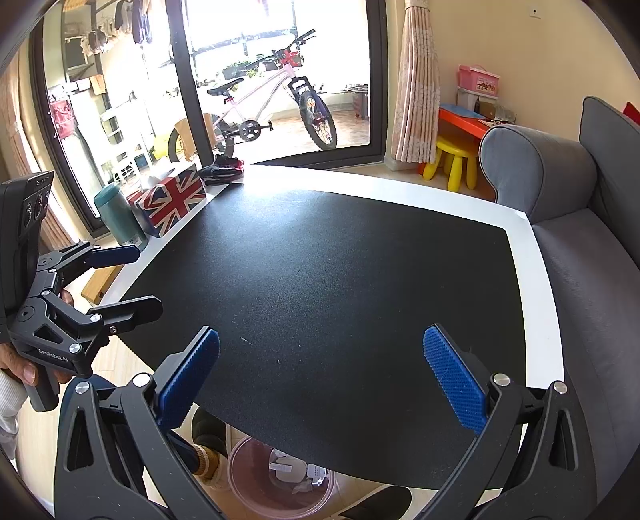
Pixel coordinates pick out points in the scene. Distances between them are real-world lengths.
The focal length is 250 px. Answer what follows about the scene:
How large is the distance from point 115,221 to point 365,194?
518mm

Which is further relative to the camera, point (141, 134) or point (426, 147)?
point (141, 134)

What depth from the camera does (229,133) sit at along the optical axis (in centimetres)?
141.9

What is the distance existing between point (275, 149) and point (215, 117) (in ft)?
1.605

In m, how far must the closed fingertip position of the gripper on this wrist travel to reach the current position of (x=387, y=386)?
0.161

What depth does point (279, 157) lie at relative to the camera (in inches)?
58.26

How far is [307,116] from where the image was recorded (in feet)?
4.724

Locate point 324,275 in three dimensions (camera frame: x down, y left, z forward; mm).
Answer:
(22, -7, 348)

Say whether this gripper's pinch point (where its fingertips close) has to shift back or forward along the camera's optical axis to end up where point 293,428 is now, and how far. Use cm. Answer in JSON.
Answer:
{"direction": "forward", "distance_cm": 7.9}

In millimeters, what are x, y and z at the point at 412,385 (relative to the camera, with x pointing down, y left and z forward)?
(136, -102, 229)

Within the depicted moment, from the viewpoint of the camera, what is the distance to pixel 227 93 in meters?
1.271

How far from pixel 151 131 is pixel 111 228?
113.62 inches

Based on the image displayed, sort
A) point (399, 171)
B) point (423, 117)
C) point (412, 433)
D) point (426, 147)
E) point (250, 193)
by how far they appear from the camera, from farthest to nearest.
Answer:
1. point (399, 171)
2. point (426, 147)
3. point (423, 117)
4. point (250, 193)
5. point (412, 433)

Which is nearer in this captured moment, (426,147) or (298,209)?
(298,209)

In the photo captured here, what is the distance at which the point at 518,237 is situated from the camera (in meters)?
0.366

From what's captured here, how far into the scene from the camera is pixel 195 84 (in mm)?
948

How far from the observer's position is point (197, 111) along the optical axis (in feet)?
3.446

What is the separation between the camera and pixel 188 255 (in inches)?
15.96

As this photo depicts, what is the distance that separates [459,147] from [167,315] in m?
1.454

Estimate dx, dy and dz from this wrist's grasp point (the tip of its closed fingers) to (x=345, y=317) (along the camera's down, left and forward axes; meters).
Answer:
(0.035, -0.031, 0.169)

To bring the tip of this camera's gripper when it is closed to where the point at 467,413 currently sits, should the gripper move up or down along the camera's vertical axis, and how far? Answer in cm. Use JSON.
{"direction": "down", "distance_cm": 1.9}

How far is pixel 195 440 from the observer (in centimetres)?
46.3

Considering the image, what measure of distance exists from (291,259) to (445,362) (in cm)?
30.6

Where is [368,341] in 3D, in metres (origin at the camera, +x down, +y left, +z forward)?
(0.096, -0.058, 0.273)

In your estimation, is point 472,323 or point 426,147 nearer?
point 472,323

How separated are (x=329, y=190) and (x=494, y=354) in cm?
42.8

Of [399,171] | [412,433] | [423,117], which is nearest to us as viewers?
[412,433]
